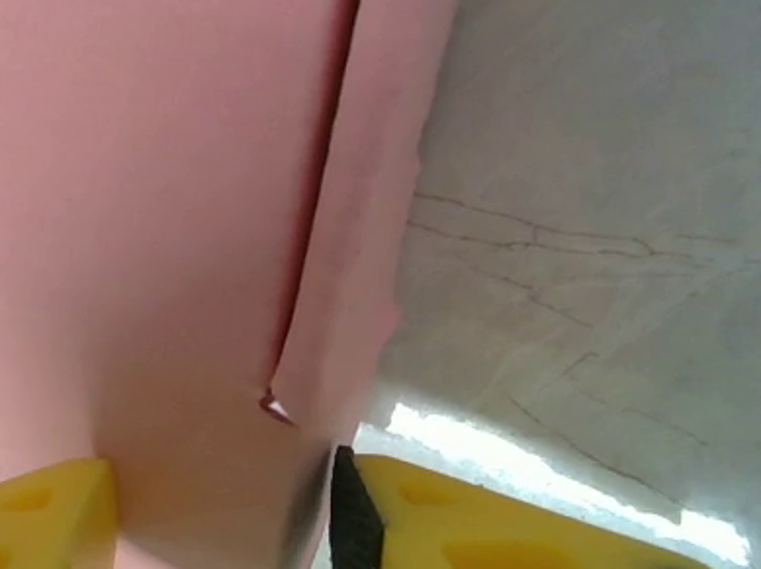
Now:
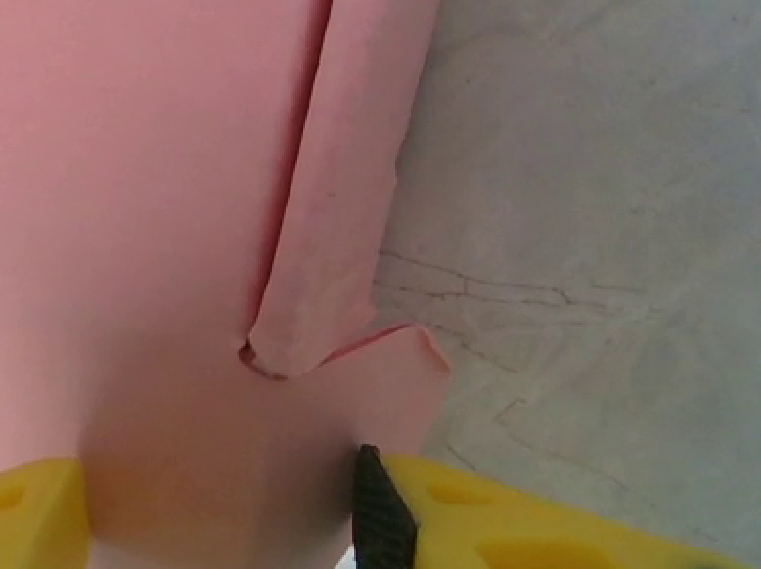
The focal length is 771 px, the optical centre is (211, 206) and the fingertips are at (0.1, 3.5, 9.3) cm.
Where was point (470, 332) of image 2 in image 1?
[539, 284]
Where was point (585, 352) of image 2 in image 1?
[669, 305]
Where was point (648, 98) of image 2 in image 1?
[756, 27]
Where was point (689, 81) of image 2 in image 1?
out of view
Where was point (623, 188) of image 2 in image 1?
[720, 129]
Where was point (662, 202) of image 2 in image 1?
out of view
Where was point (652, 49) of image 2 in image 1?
out of view
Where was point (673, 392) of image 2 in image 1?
out of view
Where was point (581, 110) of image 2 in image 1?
[676, 40]
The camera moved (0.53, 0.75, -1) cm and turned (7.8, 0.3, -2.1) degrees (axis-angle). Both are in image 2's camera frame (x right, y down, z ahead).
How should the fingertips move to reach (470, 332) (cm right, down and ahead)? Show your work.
Match in image 1: (539, 284)
Lens distortion: small
With the camera's turn undone = (539, 284) rotated by (-7.8, -0.3, 2.1) degrees = (537, 404)
Shift in y = 404 - 332 = 72 px
Pixels from centre = 404 - 206 = 198 px
Depth = (focal length * move down - pixels from centre * move ahead) / shift = (771 * 0.75 - 198 * (-1)) / 72 = (578.25 - (-198)) / 72 = 776.25 / 72 = 10.8 cm
Right of the camera = (x - centre x) * depth / focal length = (470 - 211) * 10.8 / 771 = 3.6 cm
Down from the camera = (y - centre y) * depth / focal length = (332 - 206) * 10.8 / 771 = 1.8 cm
From the fingertips = (right, down, depth) - fingertips = (3.6, 1.8, 10.8) - (0.1, 3.5, 9.3) = (3.5, -1.7, 1.5) cm
Would closing now pinch that exact spot? no
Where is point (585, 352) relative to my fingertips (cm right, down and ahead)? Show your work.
Match in image 1: (669, 305)
Lens distortion: small
With the camera's turn undone = (669, 305) rotated by (-7.8, -0.3, 2.1) degrees = (671, 431)
Shift in x = 671 - 585 = 86 px
Pixels from centre = 671 - 211 = 460 px
Depth = (focal length * move right - pixels from centre * move ahead) / shift = (771 * 0.53 - 460 * (-1)) / 86 = (408.63 - (-460)) / 86 = 868.63 / 86 = 10.1 cm
Right of the camera = (x - centre x) * depth / focal length = (585 - 211) * 10.1 / 771 = 4.9 cm
Down from the camera = (y - centre y) * depth / focal length = (352 - 206) * 10.1 / 771 = 1.9 cm
From the fingertips = (right, down, depth) - fingertips = (4.9, 1.9, 10.1) - (0.1, 3.5, 9.3) = (4.8, -1.6, 0.8) cm
Would closing now pinch that exact spot? maybe
